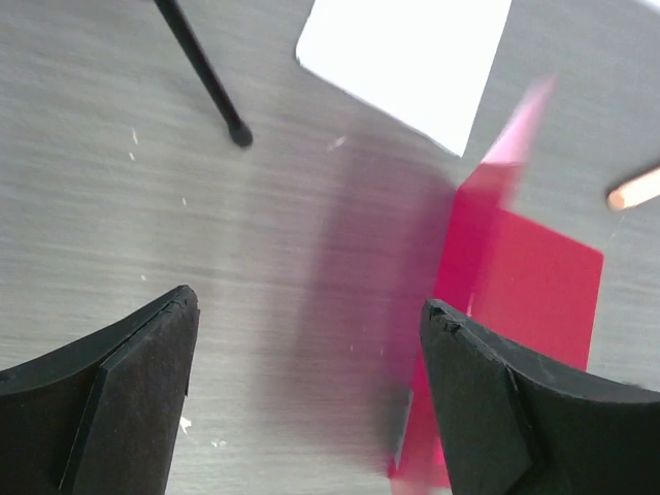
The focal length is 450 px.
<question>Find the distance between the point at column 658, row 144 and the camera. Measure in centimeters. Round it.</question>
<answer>Close to 66 cm.</answer>
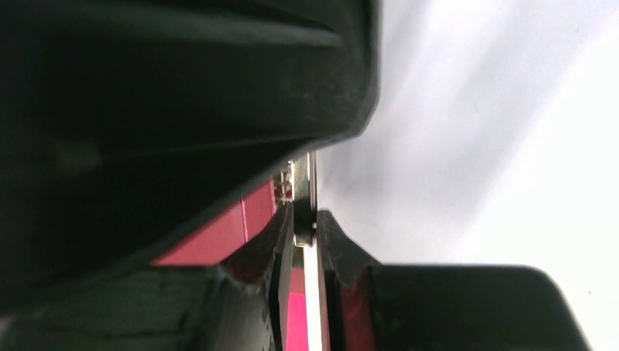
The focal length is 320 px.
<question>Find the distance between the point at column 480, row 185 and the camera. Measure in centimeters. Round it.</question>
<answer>Close to 14 cm.</answer>
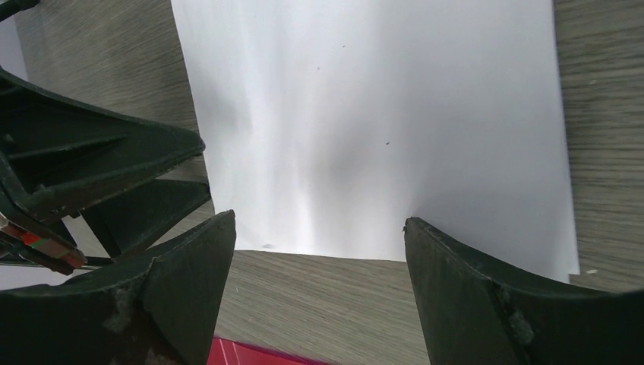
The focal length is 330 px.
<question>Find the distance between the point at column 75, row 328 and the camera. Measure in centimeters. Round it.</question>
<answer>Close to 6 cm.</answer>
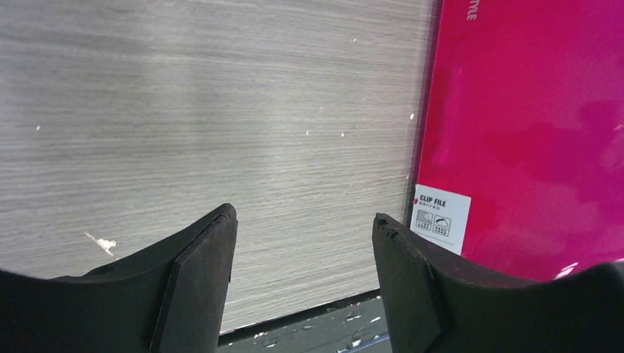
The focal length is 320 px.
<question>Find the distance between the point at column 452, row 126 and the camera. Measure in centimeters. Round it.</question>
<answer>Close to 29 cm.</answer>
